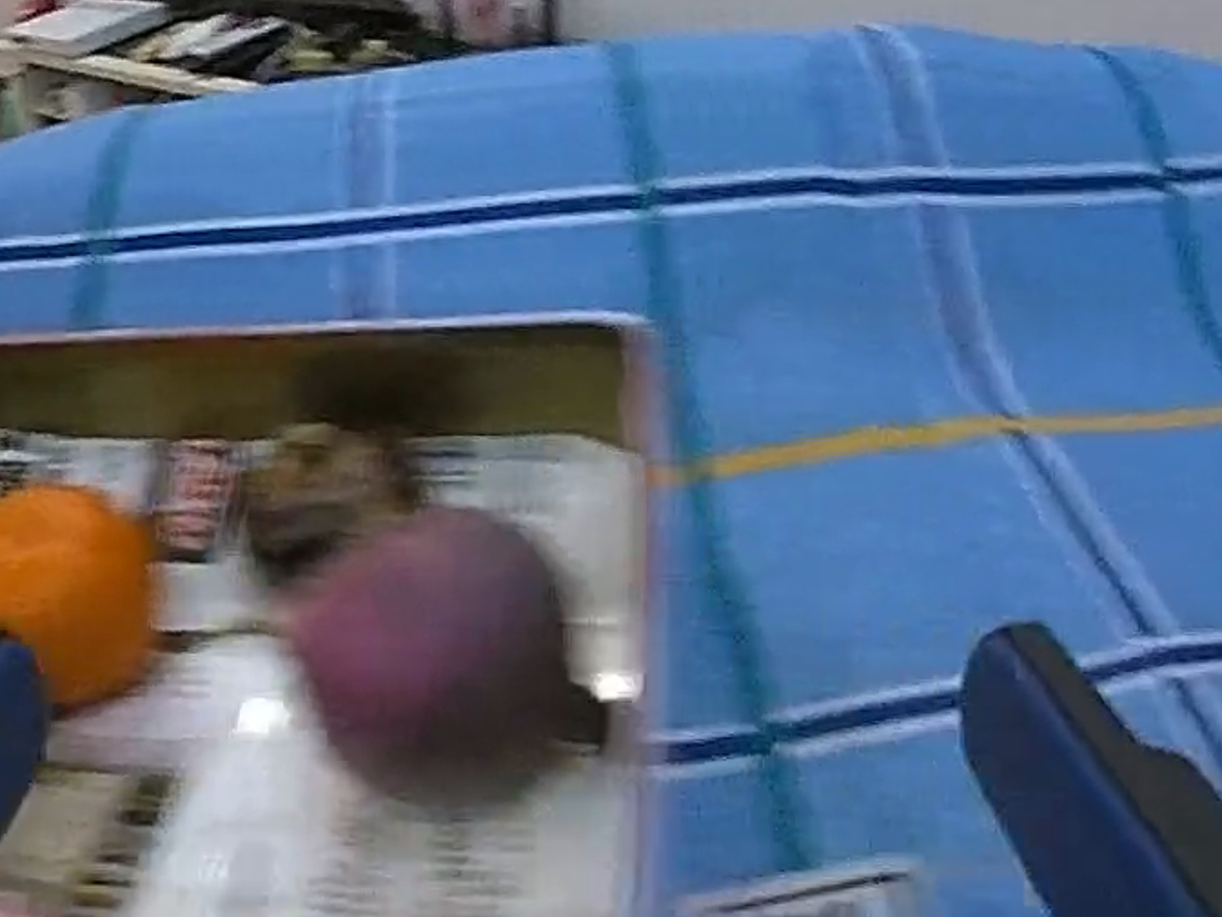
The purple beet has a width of 4.1 centimetres.
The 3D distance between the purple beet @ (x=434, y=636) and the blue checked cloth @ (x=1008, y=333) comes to 19.0 centimetres.
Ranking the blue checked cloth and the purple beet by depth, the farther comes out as the blue checked cloth.
